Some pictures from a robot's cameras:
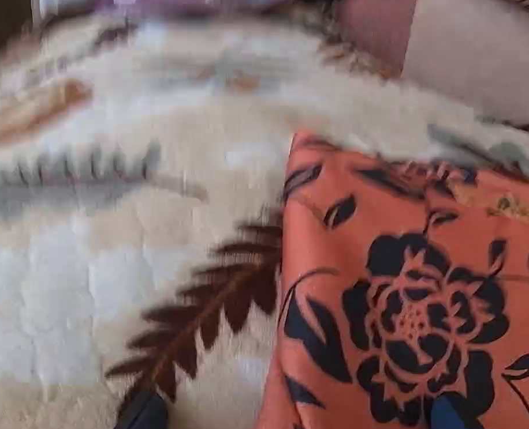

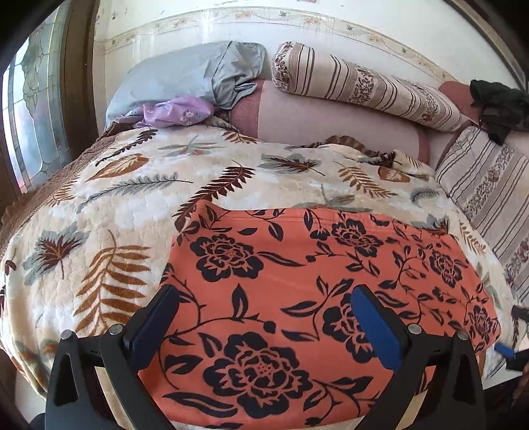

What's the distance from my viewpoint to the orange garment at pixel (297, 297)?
About 18.0 cm.
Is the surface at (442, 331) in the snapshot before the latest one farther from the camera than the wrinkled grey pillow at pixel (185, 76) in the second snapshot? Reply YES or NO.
NO.
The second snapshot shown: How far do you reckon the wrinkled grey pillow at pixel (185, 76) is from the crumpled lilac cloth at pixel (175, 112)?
About 18.3 cm.
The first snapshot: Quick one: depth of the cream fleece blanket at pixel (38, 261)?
About 12.6 cm.
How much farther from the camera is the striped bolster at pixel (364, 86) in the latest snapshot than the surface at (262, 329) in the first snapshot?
32.5 cm.
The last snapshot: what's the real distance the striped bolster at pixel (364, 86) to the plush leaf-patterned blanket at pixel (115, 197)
About 68.1 cm.
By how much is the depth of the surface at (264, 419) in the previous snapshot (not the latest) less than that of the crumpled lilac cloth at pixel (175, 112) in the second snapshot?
40.5 cm.
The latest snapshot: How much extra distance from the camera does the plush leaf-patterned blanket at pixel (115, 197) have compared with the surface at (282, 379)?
About 17.6 cm.
